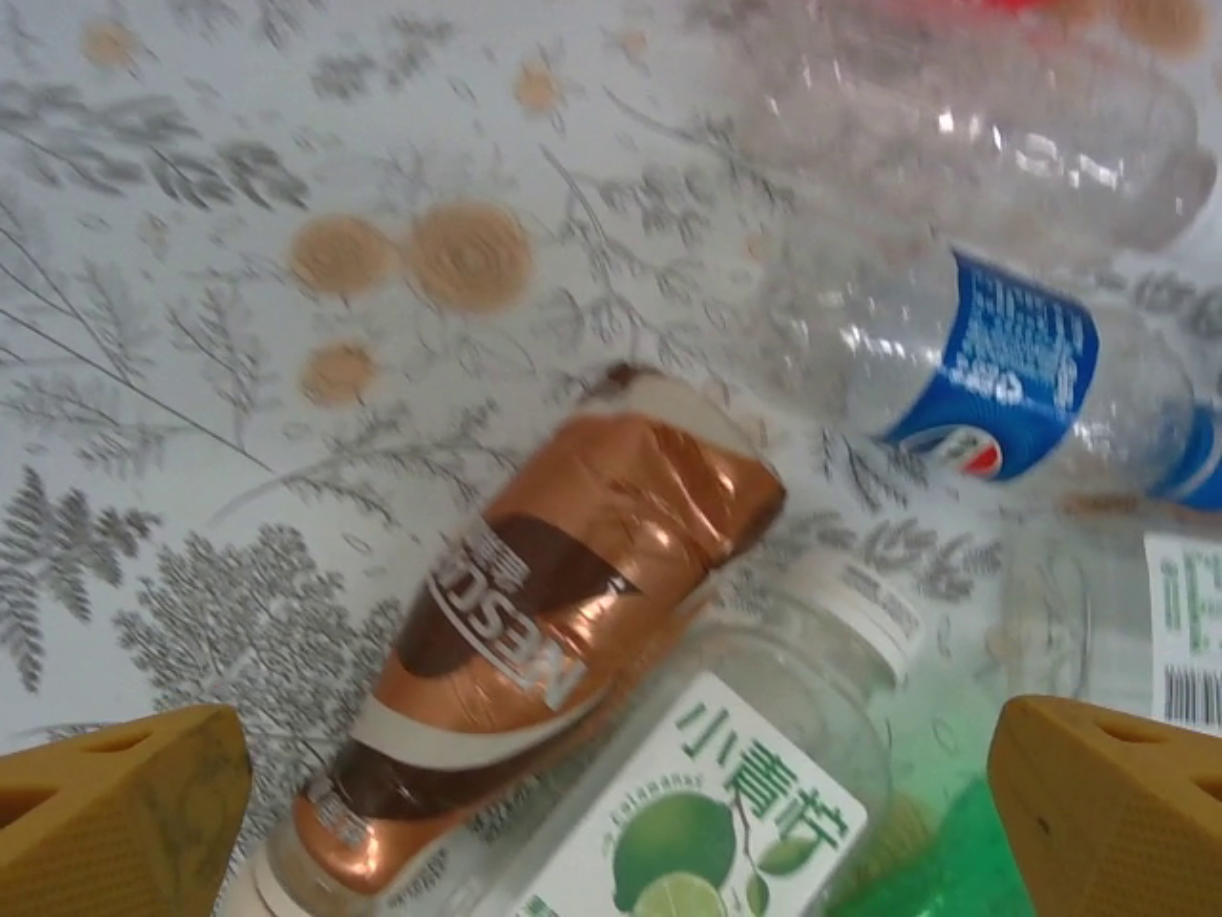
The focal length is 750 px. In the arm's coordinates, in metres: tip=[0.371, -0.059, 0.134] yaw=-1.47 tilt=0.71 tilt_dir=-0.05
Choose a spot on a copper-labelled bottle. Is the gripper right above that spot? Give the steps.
Copper-labelled bottle: at (554, 610)
Going straight down, the gripper lands at: (576, 704)
Error right in the picture ≈ -0.005 m
Error up in the picture ≈ 0.020 m
Picture right, in the arm's axes = (cos(yaw), sin(yaw)) = (cos(-1.47), sin(-1.47)) = (0.101, -0.995)
Picture up, in the arm's axes = (-sin(yaw), cos(yaw)) = (0.995, 0.101)
Move = error right · picture right + error up · picture up = -0.005 · (0.101, -0.995) + 0.020 · (0.995, 0.101) = (0.019, 0.007) m
New position = tip + move = (0.371, -0.059) + (0.019, 0.007) = (0.390, -0.052) m
Length of the move = √(0.019² + 0.007²) = 0.02025 m
Lined up (within 0.02 m)? 0.02025 ≥ 0.02, so no
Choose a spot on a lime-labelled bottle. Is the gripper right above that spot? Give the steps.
Lime-labelled bottle: at (762, 810)
Going straight down, the gripper lands at: (576, 704)
Error right in the picture ≈ 0.045 m
Error up in the picture ≈ -0.026 m
Picture right, in the arm's axes = (cos(yaw), sin(yaw)) = (cos(-1.47), sin(-1.47)) = (0.101, -0.995)
Picture up, in the arm's axes = (-sin(yaw), cos(yaw)) = (0.995, 0.101)
Move = error right · picture right + error up · picture up = 0.045 · (0.101, -0.995) + (-0.026) · (0.995, 0.101) = (-0.021, -0.047) m
New position = tip + move = (0.371, -0.059) + (-0.021, -0.047) = (0.350, -0.106) m
Length of the move = √((-0.021)² + (-0.047)²) = 0.051 m
Lined up (within 0.02 m)? 0.051 ≥ 0.02, so no
